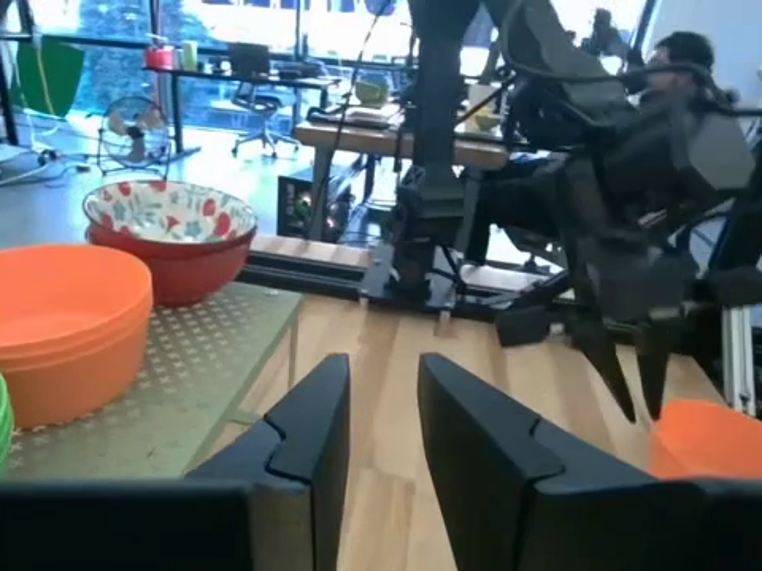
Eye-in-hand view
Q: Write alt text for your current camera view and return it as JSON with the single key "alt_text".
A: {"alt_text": "View past a gripper's dark fingers toward a wooden tabletop with colorful bowls on the left, another black robot arm over an orange item on the right, and a bright office behind."}
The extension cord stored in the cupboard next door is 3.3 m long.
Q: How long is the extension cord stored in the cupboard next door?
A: 3.3 m
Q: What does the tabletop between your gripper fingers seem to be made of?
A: Light-coloured wood
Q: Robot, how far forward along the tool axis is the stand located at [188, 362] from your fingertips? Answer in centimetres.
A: 19.2 centimetres
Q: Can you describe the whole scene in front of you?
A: My dark gripper fingers are over a light work surface, with bowls on a greenish patterned stand to the left and another black robot arm reaching toward an orange item on the right. Behind are desks, an office chair, a fan and large windows, with a person at the right.
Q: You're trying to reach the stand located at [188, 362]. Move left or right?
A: left
